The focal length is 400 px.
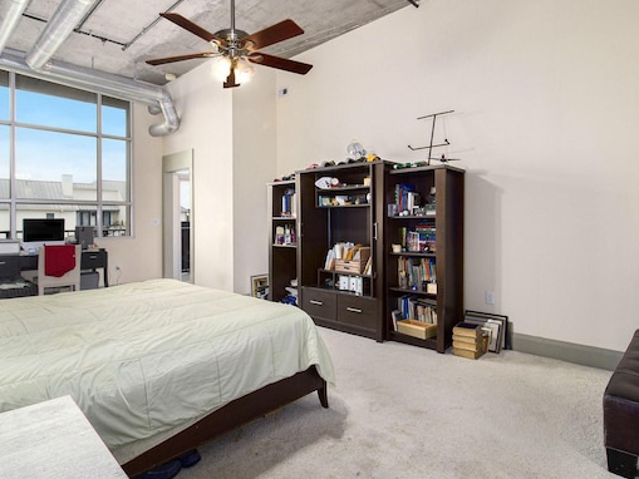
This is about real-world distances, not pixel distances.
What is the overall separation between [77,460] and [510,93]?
3.96 m

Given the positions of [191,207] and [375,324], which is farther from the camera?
[191,207]

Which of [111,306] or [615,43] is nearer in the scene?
[111,306]

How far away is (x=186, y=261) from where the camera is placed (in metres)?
7.52

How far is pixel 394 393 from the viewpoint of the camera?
8.99ft

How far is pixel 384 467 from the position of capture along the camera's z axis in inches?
75.5

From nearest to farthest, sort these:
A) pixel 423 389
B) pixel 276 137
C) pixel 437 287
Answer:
pixel 423 389
pixel 437 287
pixel 276 137

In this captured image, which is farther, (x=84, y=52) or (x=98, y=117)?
(x=98, y=117)

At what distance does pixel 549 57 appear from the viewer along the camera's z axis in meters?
3.41

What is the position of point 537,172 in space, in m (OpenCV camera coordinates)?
(1.85, -0.58, 3.50)

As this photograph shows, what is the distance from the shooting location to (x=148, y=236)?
21.4ft

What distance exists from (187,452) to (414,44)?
4.13m

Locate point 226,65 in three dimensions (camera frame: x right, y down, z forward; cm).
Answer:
(-71, -132, 292)

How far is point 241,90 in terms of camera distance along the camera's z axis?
5149mm

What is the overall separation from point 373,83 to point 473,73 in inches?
43.8

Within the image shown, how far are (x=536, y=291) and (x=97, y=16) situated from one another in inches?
208

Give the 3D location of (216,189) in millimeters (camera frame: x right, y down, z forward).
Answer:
(-1439, -692, 5400)

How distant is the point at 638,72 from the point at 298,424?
3.46 meters

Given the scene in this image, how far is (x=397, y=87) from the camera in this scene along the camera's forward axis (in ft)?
14.1

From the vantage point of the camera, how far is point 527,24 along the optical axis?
138 inches

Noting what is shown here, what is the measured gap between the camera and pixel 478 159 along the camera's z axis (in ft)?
12.5

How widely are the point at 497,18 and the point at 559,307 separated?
2.60 meters

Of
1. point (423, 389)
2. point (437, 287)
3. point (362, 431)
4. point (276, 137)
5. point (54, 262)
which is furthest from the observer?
point (276, 137)
